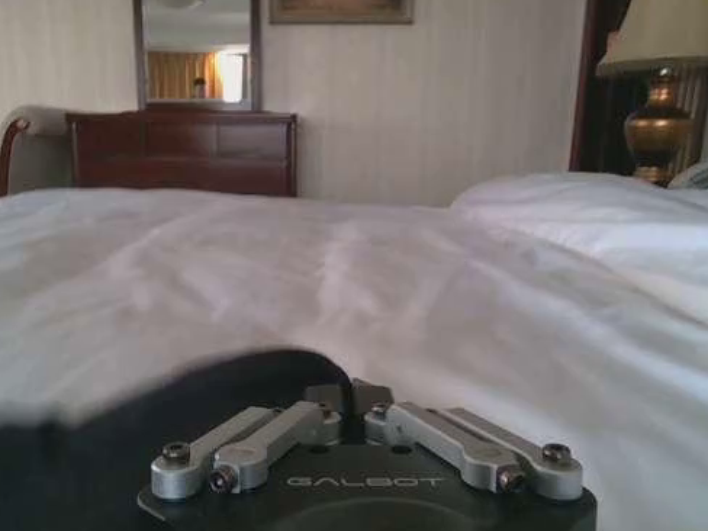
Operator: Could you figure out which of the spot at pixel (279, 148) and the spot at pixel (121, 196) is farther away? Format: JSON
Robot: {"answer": "spot at pixel (279, 148)"}
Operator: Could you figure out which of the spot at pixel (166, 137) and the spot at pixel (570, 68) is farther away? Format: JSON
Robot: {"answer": "spot at pixel (570, 68)"}
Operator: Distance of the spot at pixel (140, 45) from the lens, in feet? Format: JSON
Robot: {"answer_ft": 10.1}
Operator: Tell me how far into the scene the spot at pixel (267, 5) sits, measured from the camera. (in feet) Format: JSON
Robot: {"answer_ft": 10.2}
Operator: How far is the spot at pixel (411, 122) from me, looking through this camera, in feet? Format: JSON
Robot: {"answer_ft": 10.8}
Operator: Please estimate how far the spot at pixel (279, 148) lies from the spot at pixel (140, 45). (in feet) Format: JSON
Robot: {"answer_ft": 3.5}
